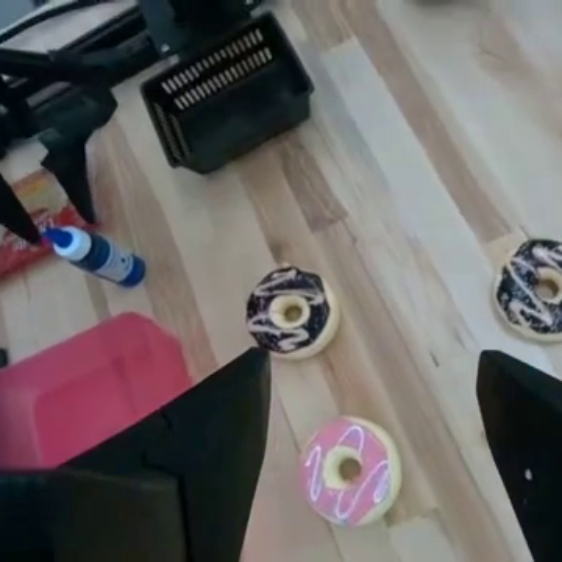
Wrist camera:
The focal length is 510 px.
Is the bottle @ (97, 256) on the gripper's right or left side?
Left
Identify whether the chocolate donut @ (548, 286) is left or right of the gripper in the image.
Right
How far should the end effector advance along its axis to be level with the chocolate donut @ (548, 286)? In inches, please.
11.2 inches
Compute the distance along the gripper's forward axis from the finger tips to the bottle @ (97, 256). In inches, please.
13.4 inches
